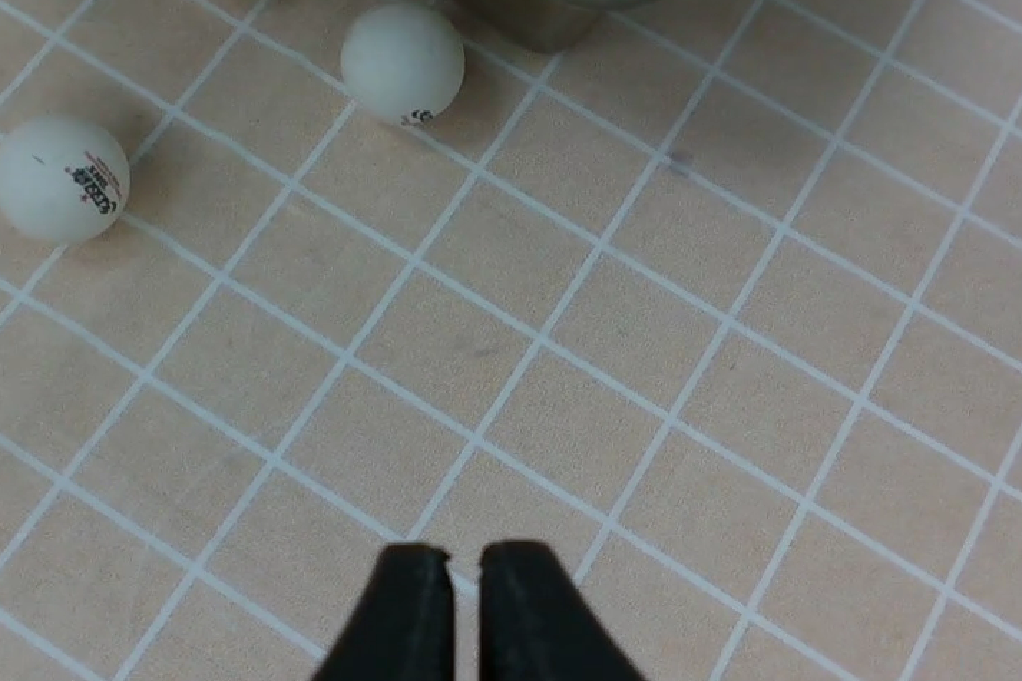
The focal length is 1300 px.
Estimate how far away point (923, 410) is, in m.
0.414
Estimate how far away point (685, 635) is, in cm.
38.3
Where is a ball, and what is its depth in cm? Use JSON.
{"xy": [58, 165], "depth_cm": 37.9}
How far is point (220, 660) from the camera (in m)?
0.371
